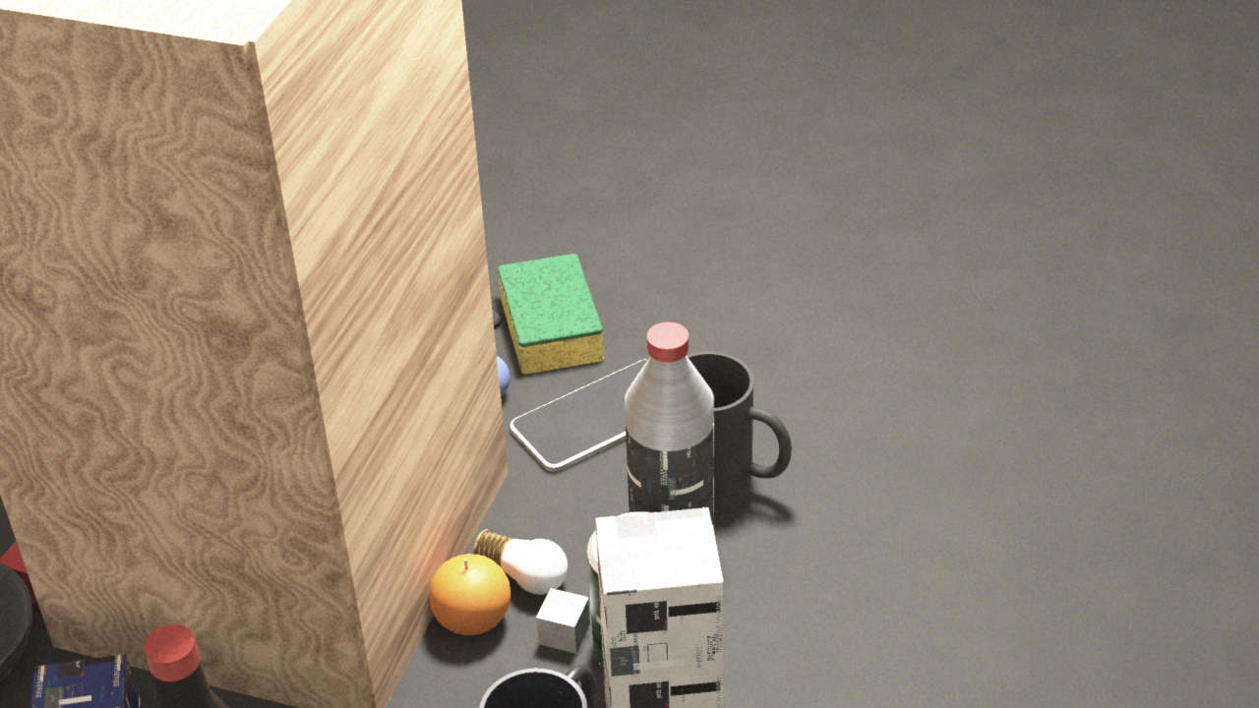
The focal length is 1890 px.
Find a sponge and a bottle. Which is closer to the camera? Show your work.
Sponge: pixel (551, 314), depth ~ 165.4 cm
Bottle: pixel (669, 429), depth ~ 137.9 cm
Comparison: 137.9 < 165.4
Answer: bottle
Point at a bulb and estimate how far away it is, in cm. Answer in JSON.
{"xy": [525, 560], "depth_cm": 143.1}
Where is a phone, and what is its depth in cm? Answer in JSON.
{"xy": [577, 422], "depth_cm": 159.1}
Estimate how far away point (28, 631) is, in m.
1.383
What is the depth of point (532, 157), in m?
1.904
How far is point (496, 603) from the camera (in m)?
1.398
